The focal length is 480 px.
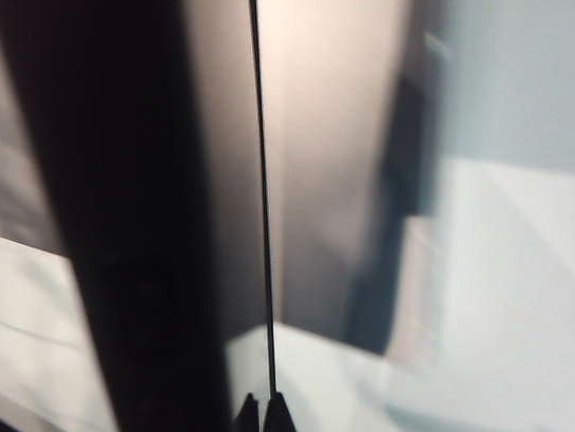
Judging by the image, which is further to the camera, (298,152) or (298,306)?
(298,306)

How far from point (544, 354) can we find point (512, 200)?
51mm

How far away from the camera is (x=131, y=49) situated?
9.2 cm

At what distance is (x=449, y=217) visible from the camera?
14.7 centimetres

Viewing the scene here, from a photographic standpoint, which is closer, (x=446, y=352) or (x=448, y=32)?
(x=448, y=32)

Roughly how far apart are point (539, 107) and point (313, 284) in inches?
3.30

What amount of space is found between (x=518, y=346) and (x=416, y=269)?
4.4cm

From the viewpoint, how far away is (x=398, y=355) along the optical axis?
175 mm

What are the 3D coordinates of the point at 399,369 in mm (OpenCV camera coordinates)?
(41, 57, 176)

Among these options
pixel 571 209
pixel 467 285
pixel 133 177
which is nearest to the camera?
pixel 133 177

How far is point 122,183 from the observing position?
0.335ft

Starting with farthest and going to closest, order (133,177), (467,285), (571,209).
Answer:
(467,285) > (571,209) > (133,177)

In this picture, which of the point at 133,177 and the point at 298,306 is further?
the point at 298,306

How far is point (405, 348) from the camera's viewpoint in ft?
0.565

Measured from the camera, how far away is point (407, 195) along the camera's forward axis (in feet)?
0.445

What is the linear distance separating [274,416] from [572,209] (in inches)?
3.91

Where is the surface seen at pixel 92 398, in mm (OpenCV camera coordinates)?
(-115, 108, 284)

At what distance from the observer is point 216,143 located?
0.097 metres

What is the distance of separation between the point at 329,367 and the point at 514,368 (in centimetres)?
7.0

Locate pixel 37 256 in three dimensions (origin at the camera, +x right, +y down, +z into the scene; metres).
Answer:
(-0.130, 0.021, 0.252)

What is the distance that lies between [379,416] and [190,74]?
153mm

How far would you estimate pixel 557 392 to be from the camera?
148 millimetres

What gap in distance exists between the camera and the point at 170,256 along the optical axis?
0.342 ft
